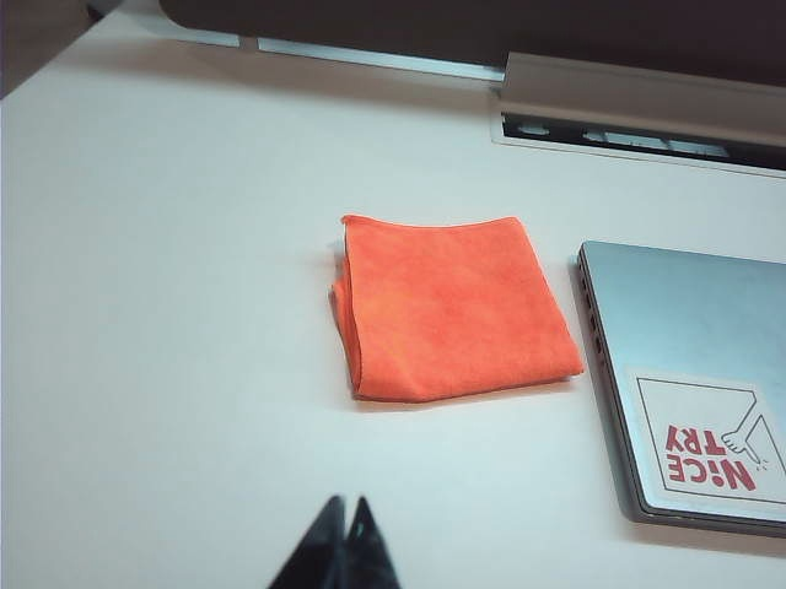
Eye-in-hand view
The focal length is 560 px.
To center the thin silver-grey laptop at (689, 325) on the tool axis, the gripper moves 0.212 m right and 0.134 m down.
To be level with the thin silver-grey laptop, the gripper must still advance 0.279 m.
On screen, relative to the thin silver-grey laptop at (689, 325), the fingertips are lower.
